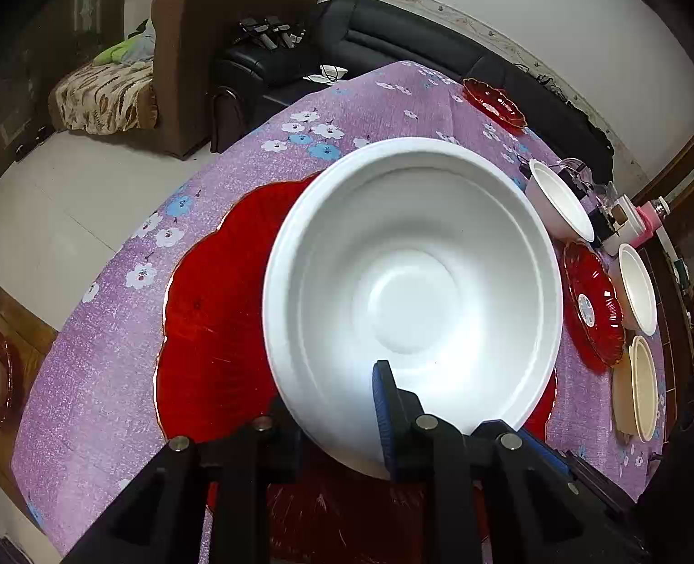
Camera-to-white bowl at (414, 298) range?
130 mm
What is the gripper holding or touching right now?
A white bowl
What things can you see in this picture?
There are white and cream bowls, red plates, a table with a purple floral tablecloth, a black sofa and a black gripper.
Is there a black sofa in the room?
Yes, there is a black sofa behind the table.
